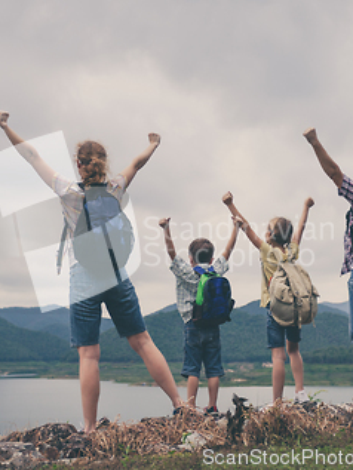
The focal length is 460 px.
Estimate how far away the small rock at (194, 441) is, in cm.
413.5
